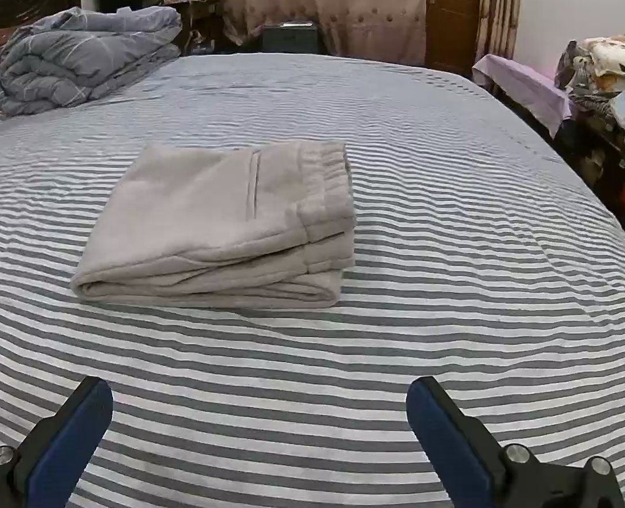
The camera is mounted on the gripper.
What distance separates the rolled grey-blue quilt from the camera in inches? 29 inches from the camera.
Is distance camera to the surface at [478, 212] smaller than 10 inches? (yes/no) No
